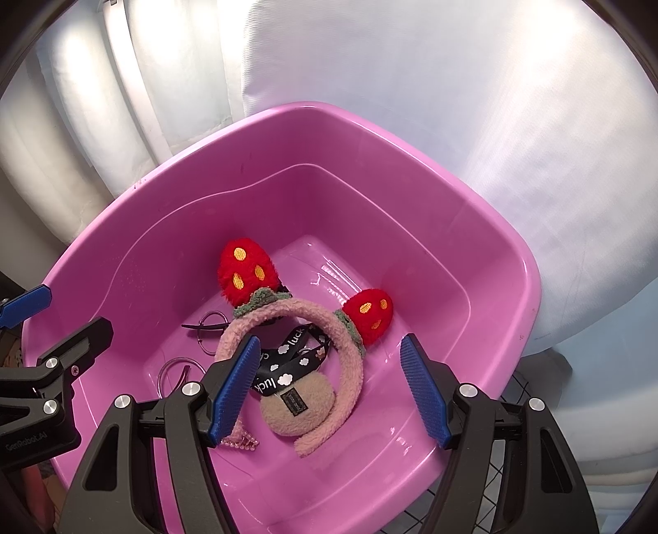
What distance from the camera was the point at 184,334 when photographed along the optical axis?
0.222m

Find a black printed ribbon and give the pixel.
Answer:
(288, 357)

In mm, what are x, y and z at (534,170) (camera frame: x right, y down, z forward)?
(121, -66, 103)

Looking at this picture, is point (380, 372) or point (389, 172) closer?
point (389, 172)

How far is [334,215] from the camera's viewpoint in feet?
0.733

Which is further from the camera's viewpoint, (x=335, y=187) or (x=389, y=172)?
(x=335, y=187)

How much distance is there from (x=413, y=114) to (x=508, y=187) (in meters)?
0.076

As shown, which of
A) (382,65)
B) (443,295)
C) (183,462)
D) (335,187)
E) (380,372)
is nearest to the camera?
(183,462)

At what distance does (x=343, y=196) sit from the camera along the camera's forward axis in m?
0.200

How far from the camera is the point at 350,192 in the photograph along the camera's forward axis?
7.52 inches

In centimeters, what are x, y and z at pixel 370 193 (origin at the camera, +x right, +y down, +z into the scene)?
(2.9, -6.4, 17.6)

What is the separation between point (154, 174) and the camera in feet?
0.389

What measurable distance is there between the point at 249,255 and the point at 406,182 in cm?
13.3

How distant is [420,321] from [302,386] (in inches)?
4.45

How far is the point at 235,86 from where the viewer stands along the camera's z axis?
0.205m

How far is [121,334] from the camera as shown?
6.38 inches

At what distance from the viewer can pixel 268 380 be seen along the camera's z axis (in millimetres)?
183

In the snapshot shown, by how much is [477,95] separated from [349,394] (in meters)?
0.232
